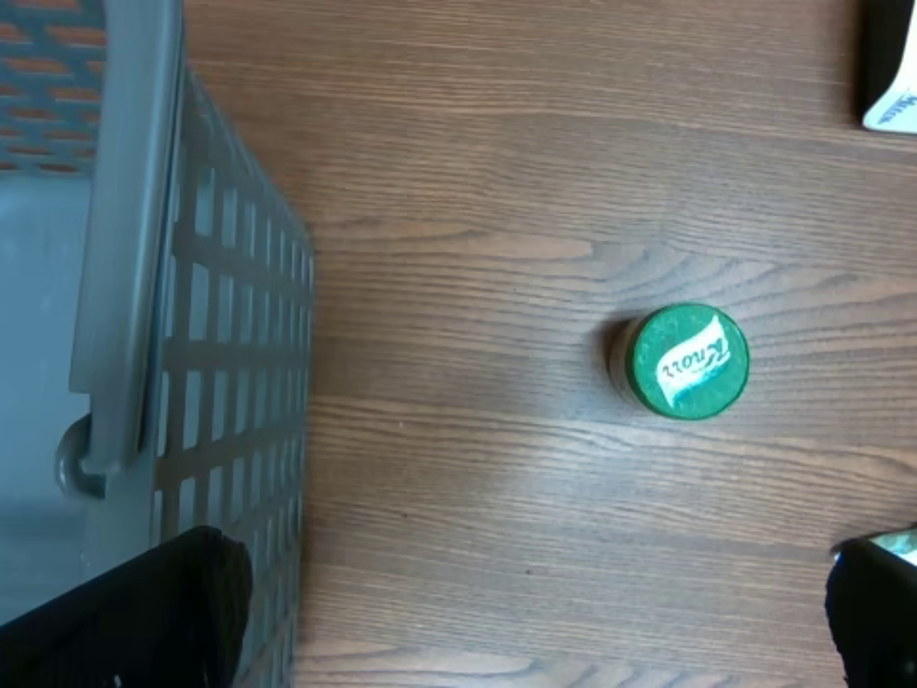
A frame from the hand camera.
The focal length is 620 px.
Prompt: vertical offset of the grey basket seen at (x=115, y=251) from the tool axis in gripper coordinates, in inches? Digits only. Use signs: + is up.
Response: 1.1

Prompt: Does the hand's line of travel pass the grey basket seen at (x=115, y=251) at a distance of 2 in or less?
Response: no

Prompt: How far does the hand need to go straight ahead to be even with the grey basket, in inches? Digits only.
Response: 2.8

